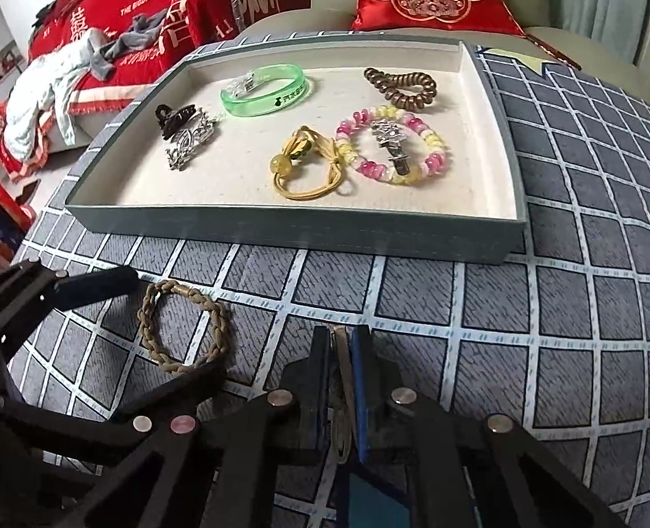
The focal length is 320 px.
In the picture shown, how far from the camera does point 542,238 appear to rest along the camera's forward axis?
0.468ft

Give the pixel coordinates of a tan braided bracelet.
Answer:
(216, 336)

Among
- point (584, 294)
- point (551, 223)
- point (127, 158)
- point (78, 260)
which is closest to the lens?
point (584, 294)

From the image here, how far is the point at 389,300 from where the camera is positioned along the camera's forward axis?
141 mm

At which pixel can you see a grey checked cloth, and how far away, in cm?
(577, 318), 11.8 cm

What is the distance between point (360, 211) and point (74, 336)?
19.9cm

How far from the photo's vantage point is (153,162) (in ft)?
0.743

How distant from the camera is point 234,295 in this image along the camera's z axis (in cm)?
15.5

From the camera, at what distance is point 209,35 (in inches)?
25.19

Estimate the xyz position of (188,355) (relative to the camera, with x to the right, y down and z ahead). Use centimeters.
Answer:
(-6.8, 4.5, 14.2)

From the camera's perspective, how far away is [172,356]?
5.63 inches

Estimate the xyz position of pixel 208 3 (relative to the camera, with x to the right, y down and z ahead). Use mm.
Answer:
(-317, -682, 575)

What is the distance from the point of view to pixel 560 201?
15.2 centimetres

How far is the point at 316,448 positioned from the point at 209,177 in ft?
0.609

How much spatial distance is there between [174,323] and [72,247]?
0.150 meters

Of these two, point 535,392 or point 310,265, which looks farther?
point 310,265

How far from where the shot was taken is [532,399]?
10.6 cm

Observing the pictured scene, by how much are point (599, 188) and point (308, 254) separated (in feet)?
0.669

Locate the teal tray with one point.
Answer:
(295,231)

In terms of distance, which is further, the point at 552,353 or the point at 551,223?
the point at 551,223
